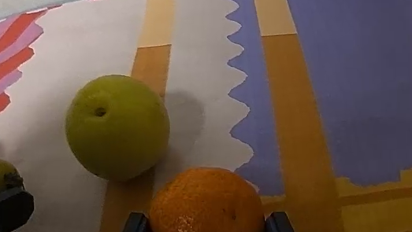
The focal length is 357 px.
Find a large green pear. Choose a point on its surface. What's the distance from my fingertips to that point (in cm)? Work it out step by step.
Where the fingertips would meet: pixel (210, 224), depth ≈ 12.9 cm
Large green pear: pixel (117, 126), depth ≈ 14.6 cm
Ahead = object depth − fingertip depth = 14.6 − 12.9 = 1.7 cm
Right of the fingertips ≈ -3.9 cm
Down from the fingertips ≈ -3.6 cm
Total distance = √(ahead² + right² + down²) = √(1.7² + (-3.9)² + (-3.6)²) = 5.6 cm
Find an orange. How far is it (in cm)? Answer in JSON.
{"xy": [208, 224], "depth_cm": 10.8}
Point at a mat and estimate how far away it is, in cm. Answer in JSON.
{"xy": [375, 87], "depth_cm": 19.3}
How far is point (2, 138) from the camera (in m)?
0.210
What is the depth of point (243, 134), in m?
0.185
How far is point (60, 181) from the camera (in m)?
0.180
